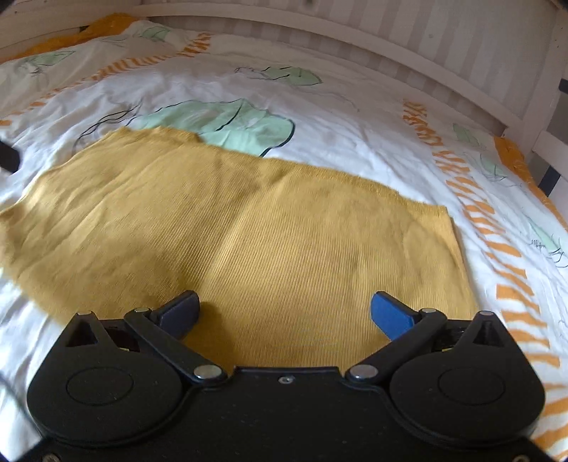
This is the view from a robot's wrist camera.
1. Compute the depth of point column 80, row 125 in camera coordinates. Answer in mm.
257
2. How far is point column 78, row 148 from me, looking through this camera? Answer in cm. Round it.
23
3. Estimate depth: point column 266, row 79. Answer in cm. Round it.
59
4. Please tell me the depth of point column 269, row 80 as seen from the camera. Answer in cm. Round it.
59
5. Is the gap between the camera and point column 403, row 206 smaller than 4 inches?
no
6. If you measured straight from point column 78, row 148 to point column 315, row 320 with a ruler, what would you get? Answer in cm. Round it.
31
